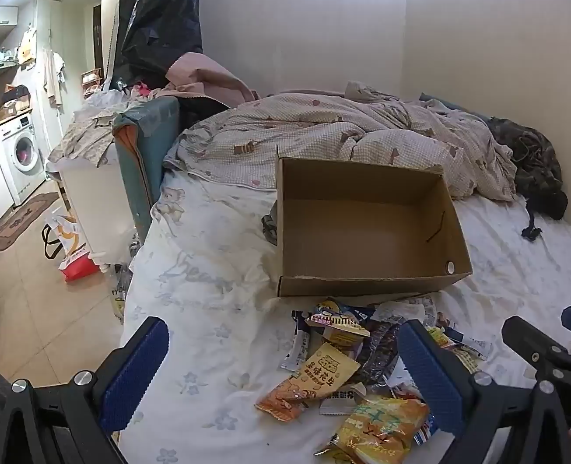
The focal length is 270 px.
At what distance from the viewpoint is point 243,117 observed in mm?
803

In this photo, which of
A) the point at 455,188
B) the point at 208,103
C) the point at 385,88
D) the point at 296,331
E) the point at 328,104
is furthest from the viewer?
the point at 385,88

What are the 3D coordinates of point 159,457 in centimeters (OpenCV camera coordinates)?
(-12.7, 22.5, 17.7)

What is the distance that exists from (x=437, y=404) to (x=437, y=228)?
0.416 meters

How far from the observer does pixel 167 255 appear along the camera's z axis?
0.440m

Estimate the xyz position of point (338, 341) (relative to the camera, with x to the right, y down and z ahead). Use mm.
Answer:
(62, 126, 289)

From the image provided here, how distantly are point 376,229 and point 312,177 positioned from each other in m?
0.145

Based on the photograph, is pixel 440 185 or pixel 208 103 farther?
pixel 208 103

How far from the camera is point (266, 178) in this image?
685 millimetres

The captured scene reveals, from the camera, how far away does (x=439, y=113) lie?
3.441ft

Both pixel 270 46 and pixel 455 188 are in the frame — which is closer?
pixel 455 188

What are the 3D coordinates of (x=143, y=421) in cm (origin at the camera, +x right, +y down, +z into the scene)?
(-15.4, 20.4, 20.8)

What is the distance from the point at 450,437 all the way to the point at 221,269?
404mm

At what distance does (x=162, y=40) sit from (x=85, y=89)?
287.3cm

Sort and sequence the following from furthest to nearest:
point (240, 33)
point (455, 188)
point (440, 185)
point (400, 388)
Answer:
point (240, 33)
point (455, 188)
point (440, 185)
point (400, 388)

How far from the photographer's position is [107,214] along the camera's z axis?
800 millimetres

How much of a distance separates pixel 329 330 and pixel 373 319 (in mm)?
75

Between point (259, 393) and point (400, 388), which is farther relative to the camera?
point (259, 393)

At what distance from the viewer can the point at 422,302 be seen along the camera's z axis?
336 mm

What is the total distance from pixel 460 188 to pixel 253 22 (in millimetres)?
1532

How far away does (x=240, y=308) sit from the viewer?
0.350 metres

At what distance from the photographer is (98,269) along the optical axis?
97.6cm

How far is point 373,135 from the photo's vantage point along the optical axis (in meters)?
0.651
